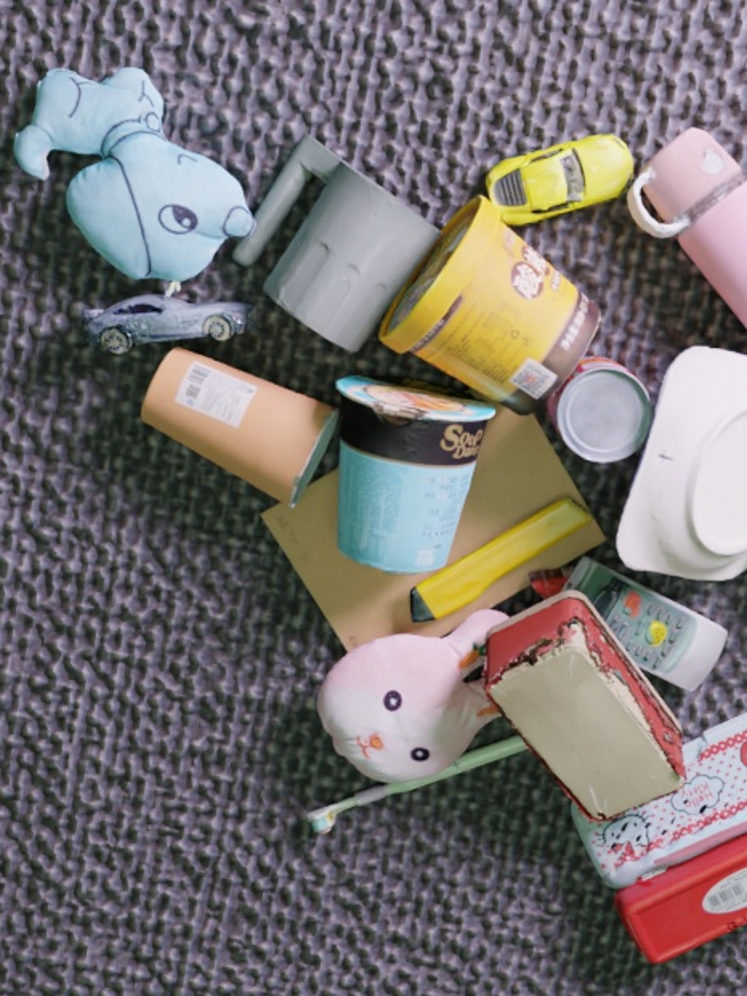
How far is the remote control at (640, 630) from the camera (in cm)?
108.8
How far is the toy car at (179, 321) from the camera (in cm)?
102.6
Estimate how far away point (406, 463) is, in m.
0.969
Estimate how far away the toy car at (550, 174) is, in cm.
102.6
